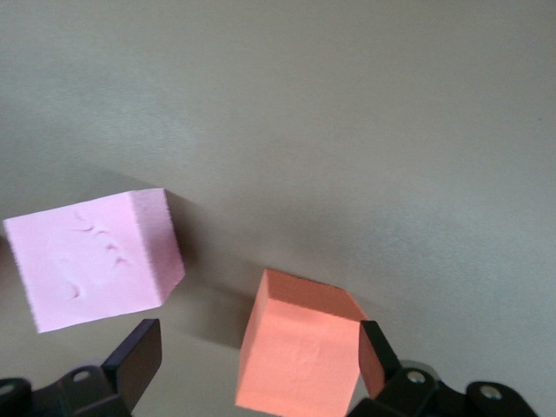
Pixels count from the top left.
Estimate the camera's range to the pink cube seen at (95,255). 16.5 cm
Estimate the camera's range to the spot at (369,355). 13.2 cm
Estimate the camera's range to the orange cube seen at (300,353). 17.5 cm
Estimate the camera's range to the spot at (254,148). 22.2 cm
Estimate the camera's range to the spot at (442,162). 23.1 cm
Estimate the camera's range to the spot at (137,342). 12.7 cm
